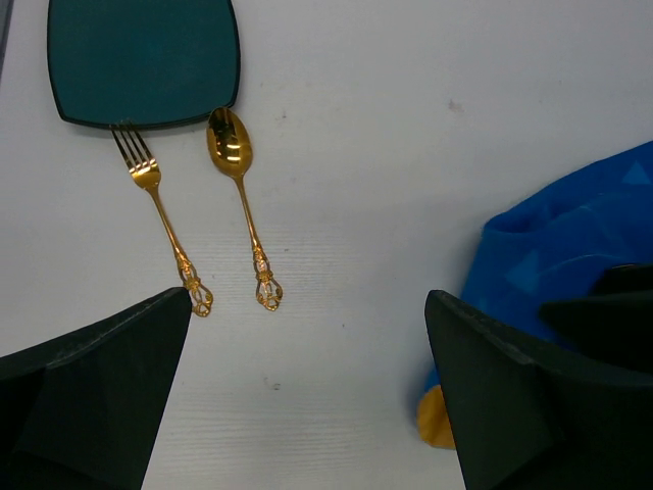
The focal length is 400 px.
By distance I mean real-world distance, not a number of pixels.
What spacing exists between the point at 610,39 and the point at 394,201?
354 millimetres

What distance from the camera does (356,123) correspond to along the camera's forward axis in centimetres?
42.8

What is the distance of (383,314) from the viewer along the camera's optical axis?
1.288ft

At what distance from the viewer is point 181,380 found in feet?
1.191

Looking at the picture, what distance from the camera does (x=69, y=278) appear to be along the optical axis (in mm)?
370

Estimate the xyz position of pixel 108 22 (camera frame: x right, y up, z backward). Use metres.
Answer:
(-0.217, 0.232, -0.401)

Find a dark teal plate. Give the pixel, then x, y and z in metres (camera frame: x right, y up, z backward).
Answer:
(143, 56), at (-0.181, 0.197, -0.398)

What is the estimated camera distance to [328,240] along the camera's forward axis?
40.1 centimetres

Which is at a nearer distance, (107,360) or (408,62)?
(107,360)

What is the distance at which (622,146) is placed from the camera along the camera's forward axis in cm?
45.5

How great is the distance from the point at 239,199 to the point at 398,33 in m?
0.268

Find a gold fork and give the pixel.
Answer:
(163, 219)

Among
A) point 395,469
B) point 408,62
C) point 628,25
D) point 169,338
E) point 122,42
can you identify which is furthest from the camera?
point 628,25

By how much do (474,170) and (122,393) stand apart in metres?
0.413

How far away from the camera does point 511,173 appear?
43.5 centimetres

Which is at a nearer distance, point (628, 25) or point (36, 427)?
point (36, 427)

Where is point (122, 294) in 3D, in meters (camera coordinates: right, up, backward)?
(-0.187, -0.040, -0.372)

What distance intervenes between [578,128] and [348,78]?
271 mm

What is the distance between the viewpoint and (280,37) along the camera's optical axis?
1.442ft
